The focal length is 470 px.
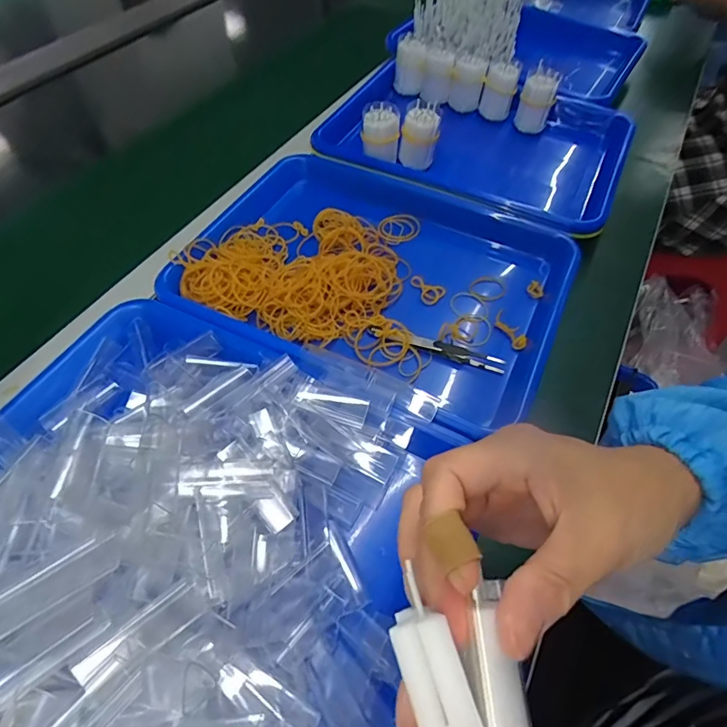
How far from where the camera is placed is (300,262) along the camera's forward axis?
0.431 metres

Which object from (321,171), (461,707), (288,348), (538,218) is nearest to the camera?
(461,707)

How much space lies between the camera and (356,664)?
0.259 m

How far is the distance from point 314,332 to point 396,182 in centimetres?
20.1

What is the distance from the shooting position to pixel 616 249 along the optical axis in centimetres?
46.8

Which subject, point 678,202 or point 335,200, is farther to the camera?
point 678,202

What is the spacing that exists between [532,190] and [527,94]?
11.9 cm

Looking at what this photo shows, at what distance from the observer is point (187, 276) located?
16.43 inches

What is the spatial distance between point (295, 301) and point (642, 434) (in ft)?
0.906

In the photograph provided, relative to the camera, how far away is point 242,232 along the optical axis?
1.524 ft

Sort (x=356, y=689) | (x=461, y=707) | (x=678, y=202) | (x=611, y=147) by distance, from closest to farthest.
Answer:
(x=461, y=707)
(x=356, y=689)
(x=611, y=147)
(x=678, y=202)

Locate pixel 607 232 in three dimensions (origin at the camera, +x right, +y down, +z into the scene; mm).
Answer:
(243, -130, 465)

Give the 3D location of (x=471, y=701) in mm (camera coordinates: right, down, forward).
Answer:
(37, 116, 160)

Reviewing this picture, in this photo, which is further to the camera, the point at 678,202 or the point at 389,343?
the point at 678,202

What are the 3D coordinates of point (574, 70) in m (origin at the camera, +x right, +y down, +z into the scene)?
(0.353, -0.490, 0.781)

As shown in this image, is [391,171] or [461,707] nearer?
[461,707]

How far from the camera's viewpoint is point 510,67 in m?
0.540

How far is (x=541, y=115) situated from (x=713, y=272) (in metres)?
0.632

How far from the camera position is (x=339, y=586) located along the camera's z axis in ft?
0.938

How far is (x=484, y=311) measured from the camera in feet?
1.382

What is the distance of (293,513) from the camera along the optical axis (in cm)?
29.7

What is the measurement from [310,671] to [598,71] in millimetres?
912

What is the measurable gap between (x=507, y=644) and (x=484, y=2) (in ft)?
2.713
